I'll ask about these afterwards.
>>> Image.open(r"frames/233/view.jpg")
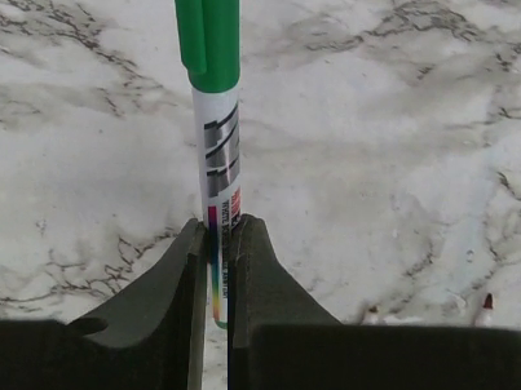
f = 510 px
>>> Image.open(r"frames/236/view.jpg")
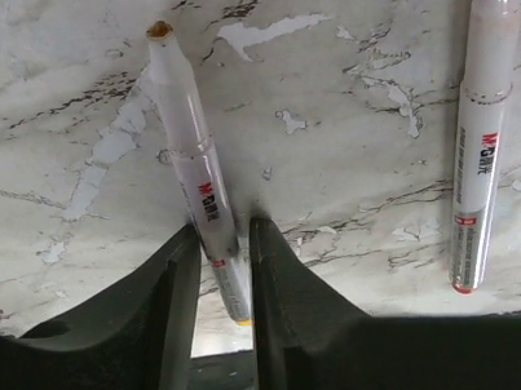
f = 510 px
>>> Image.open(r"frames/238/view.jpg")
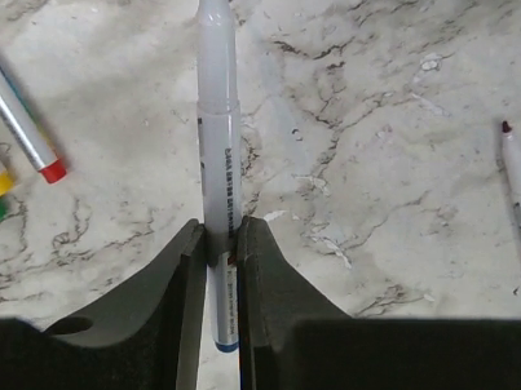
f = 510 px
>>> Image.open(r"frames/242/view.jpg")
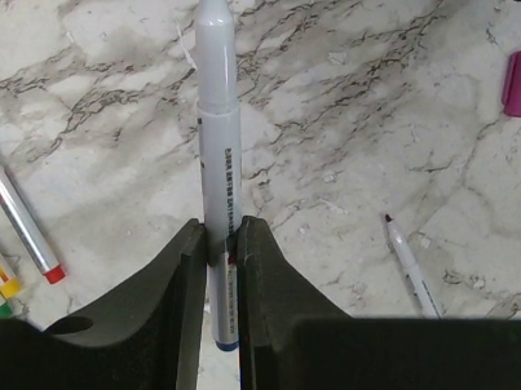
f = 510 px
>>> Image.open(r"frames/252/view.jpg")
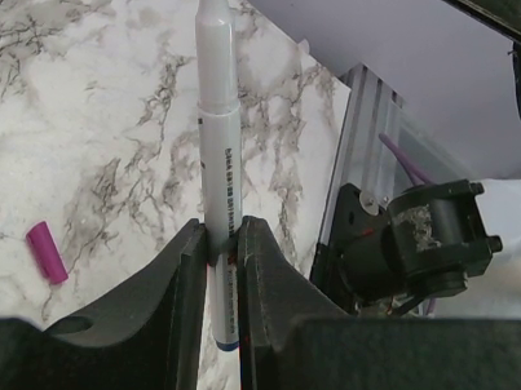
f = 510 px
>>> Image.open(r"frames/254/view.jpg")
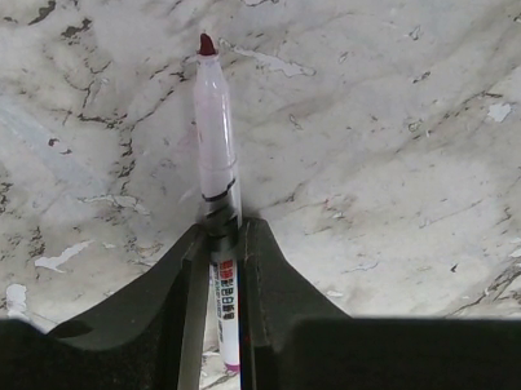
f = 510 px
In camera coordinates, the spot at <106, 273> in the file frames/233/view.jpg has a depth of 7.5 inches.
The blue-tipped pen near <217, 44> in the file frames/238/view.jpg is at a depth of 4.0 inches.
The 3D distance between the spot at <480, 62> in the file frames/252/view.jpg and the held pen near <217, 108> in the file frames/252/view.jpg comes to 24.3 inches.
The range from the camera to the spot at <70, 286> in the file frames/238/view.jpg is 9.2 inches.
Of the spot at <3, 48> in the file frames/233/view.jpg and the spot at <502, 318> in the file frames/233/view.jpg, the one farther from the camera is the spot at <502, 318> in the file frames/233/view.jpg.
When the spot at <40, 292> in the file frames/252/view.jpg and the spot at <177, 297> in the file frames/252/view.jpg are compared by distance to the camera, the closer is the spot at <177, 297> in the file frames/252/view.jpg.
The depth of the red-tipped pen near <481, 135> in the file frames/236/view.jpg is 4.2 inches.
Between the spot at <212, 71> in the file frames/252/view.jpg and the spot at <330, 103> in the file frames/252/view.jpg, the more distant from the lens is the spot at <330, 103> in the file frames/252/view.jpg.
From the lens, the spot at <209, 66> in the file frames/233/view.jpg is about 3.9 inches away.
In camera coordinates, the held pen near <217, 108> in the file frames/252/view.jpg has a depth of 4.5 inches.
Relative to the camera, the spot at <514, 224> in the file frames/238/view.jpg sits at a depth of 9.2 inches.
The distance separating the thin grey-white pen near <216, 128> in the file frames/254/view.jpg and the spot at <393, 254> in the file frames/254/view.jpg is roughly 3.2 inches.
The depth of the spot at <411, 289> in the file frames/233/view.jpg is 8.9 inches.
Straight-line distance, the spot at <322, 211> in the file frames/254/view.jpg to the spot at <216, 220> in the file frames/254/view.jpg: 1.2 inches.
